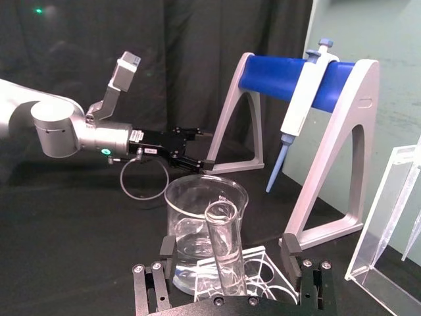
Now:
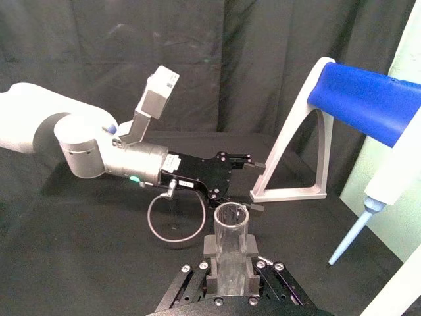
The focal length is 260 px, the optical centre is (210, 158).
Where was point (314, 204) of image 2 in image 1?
[255, 172]
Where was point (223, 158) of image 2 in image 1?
[178, 131]
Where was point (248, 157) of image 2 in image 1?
[198, 129]
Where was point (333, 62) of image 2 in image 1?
[253, 55]
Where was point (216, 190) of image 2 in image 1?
[176, 151]
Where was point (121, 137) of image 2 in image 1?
[94, 113]
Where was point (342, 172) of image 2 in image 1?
hidden
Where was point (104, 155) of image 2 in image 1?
[78, 131]
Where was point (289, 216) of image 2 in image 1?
[236, 181]
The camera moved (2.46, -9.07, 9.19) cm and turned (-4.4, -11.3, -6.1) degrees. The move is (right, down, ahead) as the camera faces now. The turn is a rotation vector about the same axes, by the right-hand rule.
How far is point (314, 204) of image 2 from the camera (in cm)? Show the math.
Match in image 1: (255, 172)
Lens distortion: small
Corrected for the turn = (255, 172) rotated by (4.4, 11.3, 6.1) degrees = (309, 160)
Disparity in y = 160 − 204 = -44 px
Pixels from centre = 160 − 158 = 2 px
Depth = (focal length × move down − pixels from centre × move ahead) ÷ disparity = (260 × (-9.07) − 2 × 9.19) ÷ (-44) = (-2358.2 − 18.38) ÷ (-44) = -2376.58 ÷ (-44) = 54.0 cm
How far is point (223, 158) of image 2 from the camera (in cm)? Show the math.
Match in image 1: (178, 131)
Lens distortion: small
Corrected for the turn = (178, 131) rotated by (4.4, 11.3, 6.1) degrees = (233, 110)
Disparity in y = 110 − 158 = -48 px
Pixels from centre = 110 − 158 = -48 px
Depth = (focal length × move down − pixels from centre × move ahead) ÷ disparity = (260 × (-9.07) − (-48) × 9.19) ÷ (-48) = (-2358.2 − (-441.12)) ÷ (-48) = -1917.08 ÷ (-48) = 39.9 cm
